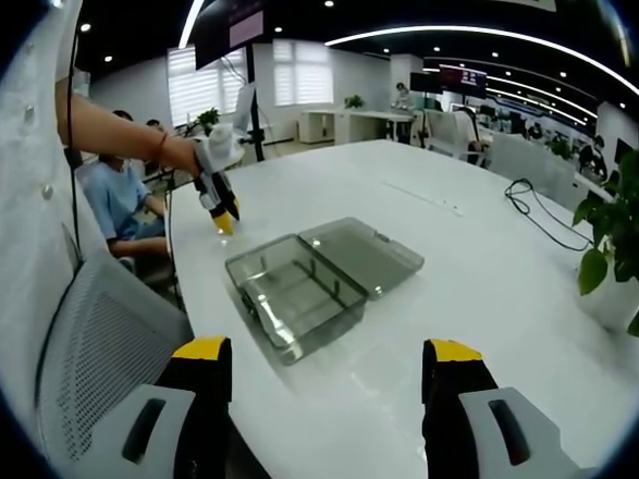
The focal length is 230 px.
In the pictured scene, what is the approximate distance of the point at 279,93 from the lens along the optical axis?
4390mm

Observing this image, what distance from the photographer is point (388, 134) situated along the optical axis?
156.98 inches

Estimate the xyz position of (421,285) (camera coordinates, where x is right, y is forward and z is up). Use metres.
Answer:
(0.148, 0.307, -0.068)

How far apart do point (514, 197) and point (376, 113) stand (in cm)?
353.4

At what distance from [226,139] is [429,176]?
0.644 m

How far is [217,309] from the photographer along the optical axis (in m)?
0.285

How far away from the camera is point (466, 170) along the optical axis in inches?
31.63

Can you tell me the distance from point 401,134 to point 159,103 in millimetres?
4936

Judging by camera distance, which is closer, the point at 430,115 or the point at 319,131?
the point at 430,115

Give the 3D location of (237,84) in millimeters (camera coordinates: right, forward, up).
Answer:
(-1790, 3925, 3334)

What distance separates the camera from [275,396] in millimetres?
189

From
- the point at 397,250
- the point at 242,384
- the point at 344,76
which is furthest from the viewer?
the point at 344,76

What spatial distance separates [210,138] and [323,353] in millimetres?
355

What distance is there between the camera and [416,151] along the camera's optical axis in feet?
3.348

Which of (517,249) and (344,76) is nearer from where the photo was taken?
(517,249)

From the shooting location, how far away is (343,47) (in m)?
4.479

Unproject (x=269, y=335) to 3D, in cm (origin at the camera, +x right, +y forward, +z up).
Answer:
(-5.0, 20.9, -9.4)

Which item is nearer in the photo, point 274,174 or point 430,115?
point 274,174

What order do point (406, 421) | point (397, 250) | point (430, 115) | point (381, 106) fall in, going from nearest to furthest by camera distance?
point (406, 421) → point (397, 250) → point (430, 115) → point (381, 106)

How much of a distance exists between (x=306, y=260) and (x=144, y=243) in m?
0.768

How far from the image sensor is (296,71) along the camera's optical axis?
14.110 ft

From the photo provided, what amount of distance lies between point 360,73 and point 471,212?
6.331 meters

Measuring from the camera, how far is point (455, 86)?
6.065 feet
